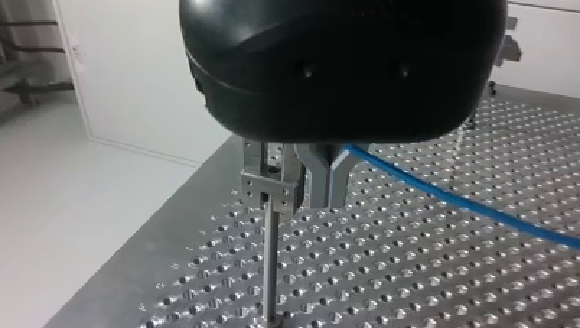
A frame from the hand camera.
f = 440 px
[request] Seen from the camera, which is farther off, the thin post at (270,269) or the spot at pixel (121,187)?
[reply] spot at pixel (121,187)
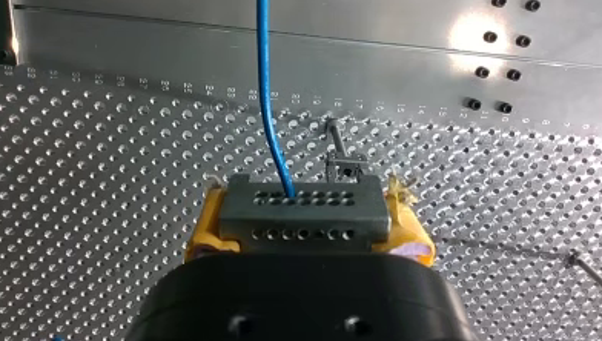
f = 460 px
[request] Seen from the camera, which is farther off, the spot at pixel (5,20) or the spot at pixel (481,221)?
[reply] spot at pixel (481,221)
